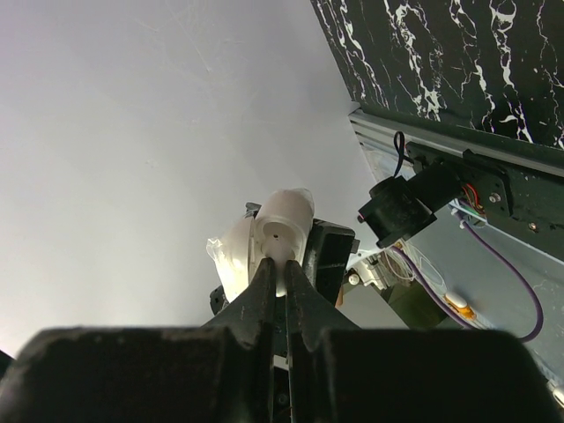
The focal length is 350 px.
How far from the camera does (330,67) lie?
70.1cm

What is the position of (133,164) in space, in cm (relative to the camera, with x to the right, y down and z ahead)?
(-29.6, -9.9, 67.0)

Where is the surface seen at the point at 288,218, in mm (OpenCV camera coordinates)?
(1, 1, 148)

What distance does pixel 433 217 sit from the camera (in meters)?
0.492

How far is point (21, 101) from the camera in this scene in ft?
1.868

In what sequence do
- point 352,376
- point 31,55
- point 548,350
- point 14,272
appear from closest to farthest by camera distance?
point 352,376
point 31,55
point 548,350
point 14,272

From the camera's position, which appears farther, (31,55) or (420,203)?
(31,55)

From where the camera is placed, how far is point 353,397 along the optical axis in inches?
1.16

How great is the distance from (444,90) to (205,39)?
1.380ft

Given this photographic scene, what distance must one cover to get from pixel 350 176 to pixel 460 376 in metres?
0.824

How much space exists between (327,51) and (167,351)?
74.3 centimetres

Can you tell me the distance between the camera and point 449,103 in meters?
0.437

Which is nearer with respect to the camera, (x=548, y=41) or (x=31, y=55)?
(x=548, y=41)

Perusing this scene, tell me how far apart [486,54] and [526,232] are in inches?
9.30

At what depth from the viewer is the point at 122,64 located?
59.2cm

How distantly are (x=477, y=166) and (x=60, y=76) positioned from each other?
662 millimetres

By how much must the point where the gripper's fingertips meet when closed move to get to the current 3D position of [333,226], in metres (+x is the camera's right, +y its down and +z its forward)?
(0.030, -0.013, 0.052)

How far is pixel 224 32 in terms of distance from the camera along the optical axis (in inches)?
24.37

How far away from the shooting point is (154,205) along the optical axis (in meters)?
0.718

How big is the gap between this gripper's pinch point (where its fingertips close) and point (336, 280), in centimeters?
9.1

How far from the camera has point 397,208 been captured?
47.1 cm

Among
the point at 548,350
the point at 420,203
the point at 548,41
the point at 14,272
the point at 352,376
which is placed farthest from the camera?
the point at 14,272

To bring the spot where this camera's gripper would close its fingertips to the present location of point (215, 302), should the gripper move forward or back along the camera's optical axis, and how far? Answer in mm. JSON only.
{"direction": "forward", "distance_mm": 194}

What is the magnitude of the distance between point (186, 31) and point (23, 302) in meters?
0.647

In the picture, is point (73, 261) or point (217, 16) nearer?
point (217, 16)

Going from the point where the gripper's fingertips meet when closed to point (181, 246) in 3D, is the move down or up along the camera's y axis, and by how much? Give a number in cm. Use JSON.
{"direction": "down", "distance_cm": 5.1}

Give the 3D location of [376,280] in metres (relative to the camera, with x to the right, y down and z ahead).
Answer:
(0.400, 0.287, 1.513)
